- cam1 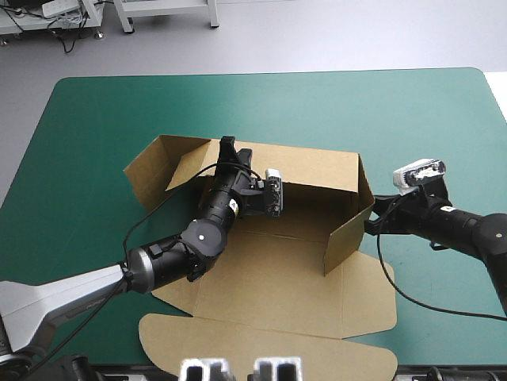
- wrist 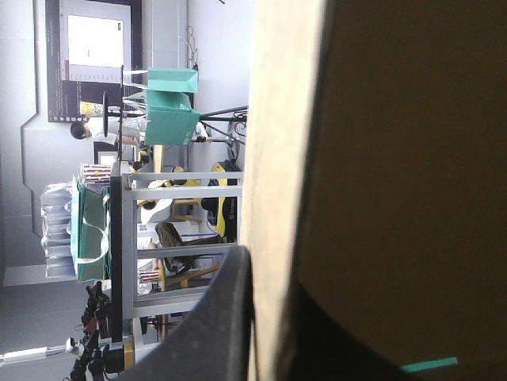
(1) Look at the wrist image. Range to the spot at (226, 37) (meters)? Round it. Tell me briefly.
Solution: Looks like 4.0 metres.
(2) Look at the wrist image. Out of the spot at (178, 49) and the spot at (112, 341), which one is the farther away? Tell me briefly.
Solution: The spot at (178, 49) is deeper.
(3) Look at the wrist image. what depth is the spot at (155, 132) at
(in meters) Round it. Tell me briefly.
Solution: 3.0 metres.
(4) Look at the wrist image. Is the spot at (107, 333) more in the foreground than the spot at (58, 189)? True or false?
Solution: true
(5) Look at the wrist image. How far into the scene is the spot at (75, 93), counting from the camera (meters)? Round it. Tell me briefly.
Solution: 5.7 metres from the camera.
